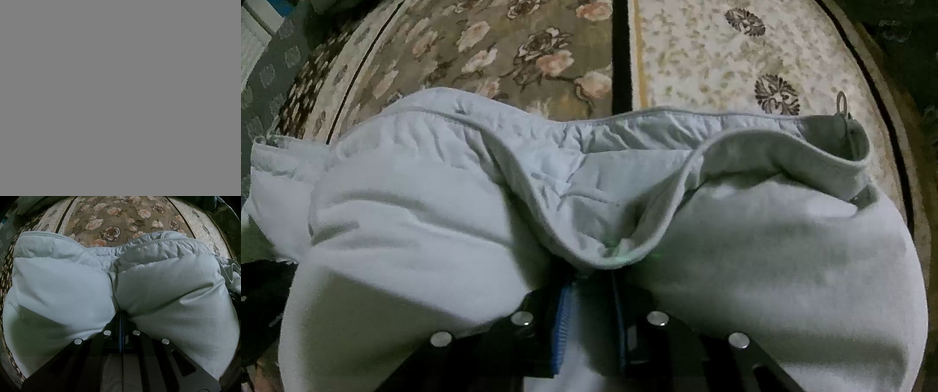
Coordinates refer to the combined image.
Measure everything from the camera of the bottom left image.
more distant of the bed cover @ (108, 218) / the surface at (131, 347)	the bed cover @ (108, 218)
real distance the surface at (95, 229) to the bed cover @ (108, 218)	45mm
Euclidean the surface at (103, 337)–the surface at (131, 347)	25mm
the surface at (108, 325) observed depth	89mm
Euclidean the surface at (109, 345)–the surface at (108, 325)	23mm
